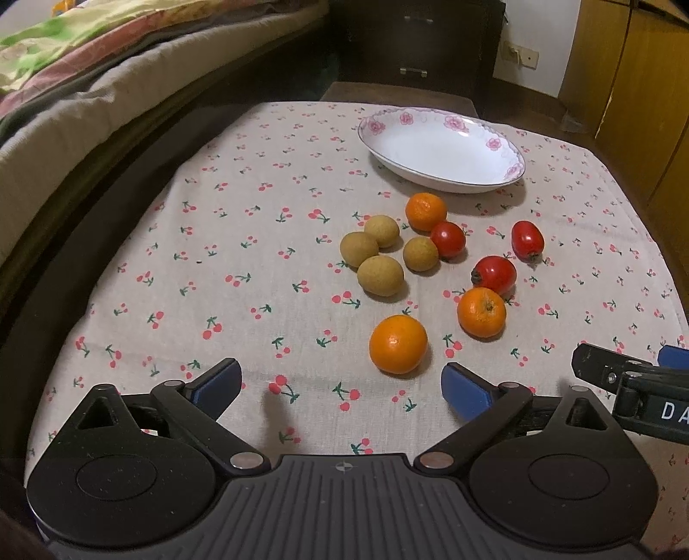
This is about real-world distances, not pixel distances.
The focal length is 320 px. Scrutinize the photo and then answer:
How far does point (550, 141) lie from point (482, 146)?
6.84 inches

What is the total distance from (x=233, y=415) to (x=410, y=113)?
38.4 centimetres

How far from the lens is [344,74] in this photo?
94.5 cm

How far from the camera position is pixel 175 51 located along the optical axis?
0.814 ft

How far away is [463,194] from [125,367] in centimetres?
32.6

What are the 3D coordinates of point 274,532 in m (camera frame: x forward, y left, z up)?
(0.041, 0.011, -0.039)

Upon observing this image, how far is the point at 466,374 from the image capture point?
0.393ft

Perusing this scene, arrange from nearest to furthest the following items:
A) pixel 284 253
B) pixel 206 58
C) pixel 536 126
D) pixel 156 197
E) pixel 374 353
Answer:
pixel 374 353 < pixel 284 253 < pixel 156 197 < pixel 206 58 < pixel 536 126

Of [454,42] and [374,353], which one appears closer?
[374,353]

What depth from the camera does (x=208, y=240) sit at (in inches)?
9.85

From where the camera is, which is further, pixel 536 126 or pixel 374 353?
pixel 536 126

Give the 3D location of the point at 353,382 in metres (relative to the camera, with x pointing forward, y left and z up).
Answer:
(0.185, -0.006, -0.054)

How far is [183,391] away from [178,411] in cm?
1.9

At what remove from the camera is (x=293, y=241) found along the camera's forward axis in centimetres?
25.2

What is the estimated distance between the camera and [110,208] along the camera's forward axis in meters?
0.225

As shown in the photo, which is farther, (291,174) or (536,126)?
(536,126)

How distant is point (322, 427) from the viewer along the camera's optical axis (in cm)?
16.8

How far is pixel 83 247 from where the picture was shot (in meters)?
0.200

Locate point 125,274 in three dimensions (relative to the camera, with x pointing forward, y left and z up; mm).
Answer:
(224, 182, 14)

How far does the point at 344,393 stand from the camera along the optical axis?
0.181m

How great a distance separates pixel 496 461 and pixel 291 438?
5.16 inches

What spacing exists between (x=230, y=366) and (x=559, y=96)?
1692 mm

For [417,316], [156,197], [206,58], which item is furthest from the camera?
[206,58]
